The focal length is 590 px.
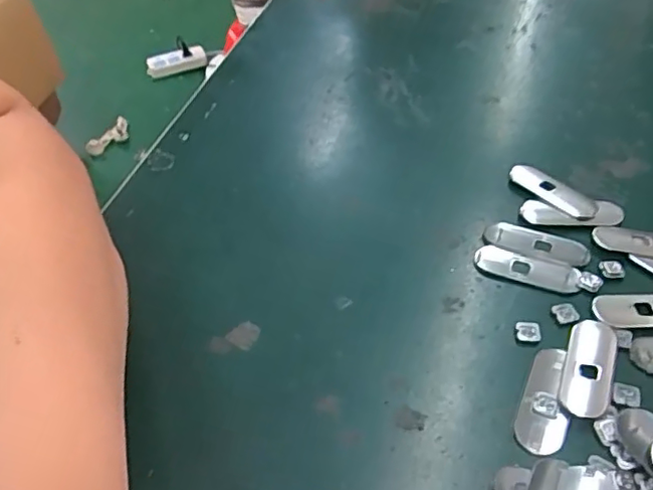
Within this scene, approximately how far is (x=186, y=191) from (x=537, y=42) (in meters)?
0.271

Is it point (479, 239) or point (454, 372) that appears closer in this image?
point (454, 372)

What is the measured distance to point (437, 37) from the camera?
17.64 inches

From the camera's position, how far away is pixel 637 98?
389 millimetres

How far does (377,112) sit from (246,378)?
0.675 ft

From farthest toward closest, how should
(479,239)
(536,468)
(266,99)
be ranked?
(266,99), (479,239), (536,468)

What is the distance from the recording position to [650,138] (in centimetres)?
35.6

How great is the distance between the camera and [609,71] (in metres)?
0.414

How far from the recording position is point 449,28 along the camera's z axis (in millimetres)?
454

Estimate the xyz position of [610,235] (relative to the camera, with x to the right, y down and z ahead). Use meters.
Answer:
(0.140, -0.004, 0.295)

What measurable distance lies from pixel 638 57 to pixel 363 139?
8.31 inches

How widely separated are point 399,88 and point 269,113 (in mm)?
86

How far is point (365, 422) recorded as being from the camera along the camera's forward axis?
0.230 meters

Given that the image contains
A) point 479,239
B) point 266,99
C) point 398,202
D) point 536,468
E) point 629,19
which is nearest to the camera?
point 536,468

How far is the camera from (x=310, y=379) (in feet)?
0.805

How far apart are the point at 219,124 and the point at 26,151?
0.141 metres

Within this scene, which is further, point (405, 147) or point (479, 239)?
point (405, 147)

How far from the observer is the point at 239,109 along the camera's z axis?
38.5 centimetres

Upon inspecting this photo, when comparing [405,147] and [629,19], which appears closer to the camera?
[405,147]

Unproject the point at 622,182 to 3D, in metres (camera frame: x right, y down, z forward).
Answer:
(0.159, -0.033, 0.324)

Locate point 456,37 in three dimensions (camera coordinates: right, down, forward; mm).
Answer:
(94, -149, 445)

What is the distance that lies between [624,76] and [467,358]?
26.2 cm

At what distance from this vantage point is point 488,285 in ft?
0.920
